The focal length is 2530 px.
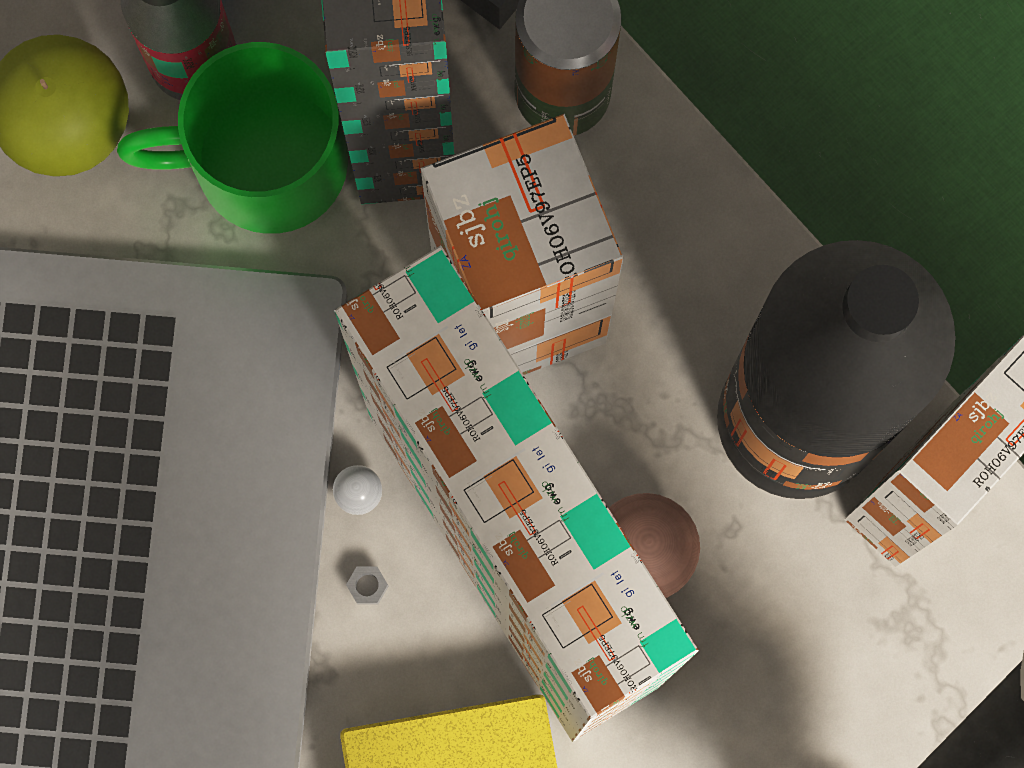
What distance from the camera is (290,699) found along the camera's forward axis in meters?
1.326

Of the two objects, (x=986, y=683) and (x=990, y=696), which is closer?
(x=990, y=696)

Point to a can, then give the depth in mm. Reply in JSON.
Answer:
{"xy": [565, 59], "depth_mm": 1260}

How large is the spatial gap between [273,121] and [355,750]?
348mm

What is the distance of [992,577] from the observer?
135.0cm

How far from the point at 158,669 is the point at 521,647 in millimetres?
205

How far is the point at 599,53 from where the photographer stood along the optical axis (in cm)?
126.3

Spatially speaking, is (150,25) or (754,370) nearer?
(754,370)

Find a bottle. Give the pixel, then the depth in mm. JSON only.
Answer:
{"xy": [834, 368], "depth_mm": 1099}

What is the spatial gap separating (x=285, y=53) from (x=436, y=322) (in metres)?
0.293

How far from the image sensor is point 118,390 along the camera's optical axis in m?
1.353

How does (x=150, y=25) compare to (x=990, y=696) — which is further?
(x=150, y=25)

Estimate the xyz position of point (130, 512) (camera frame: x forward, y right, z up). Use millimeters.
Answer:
(1342, -203, -68)

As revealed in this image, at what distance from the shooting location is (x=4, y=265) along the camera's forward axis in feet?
4.482

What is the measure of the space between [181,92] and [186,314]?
12.3cm

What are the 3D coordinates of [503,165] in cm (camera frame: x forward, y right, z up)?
(117.2, -0.4, 10.1)

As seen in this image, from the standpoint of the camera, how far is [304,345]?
4.458ft

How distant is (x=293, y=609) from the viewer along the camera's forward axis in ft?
4.377

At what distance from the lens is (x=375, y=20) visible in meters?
1.115
